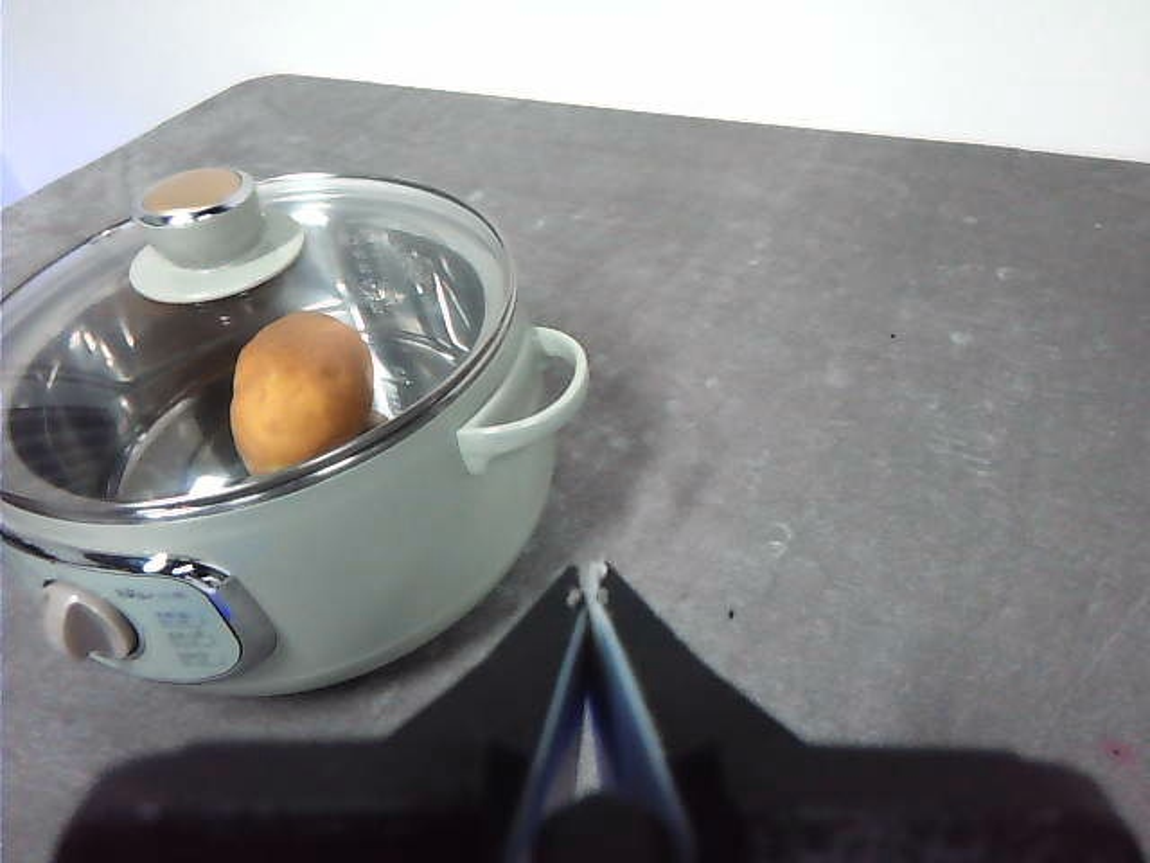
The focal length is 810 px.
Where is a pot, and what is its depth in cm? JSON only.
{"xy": [344, 522], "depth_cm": 29.5}
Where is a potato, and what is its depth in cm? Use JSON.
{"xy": [302, 389], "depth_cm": 36.6}
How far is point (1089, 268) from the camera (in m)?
0.55
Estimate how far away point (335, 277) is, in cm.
42.2
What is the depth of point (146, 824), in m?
0.05
